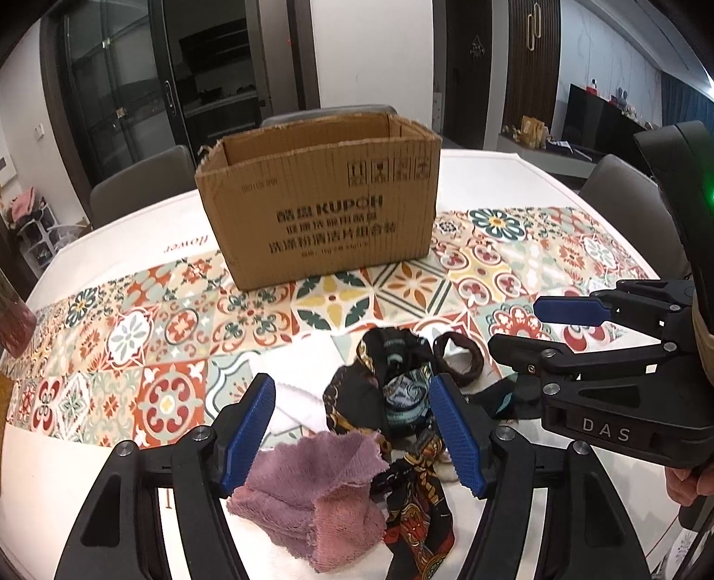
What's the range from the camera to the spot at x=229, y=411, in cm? 8.4 cm
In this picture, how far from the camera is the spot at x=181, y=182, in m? 0.586 m
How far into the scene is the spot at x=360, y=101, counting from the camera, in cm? 119.3 cm
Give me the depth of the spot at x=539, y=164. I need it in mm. 1946 mm
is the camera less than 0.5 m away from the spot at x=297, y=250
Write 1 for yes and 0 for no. 1
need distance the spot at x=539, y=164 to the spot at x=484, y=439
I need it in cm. 271.1 cm
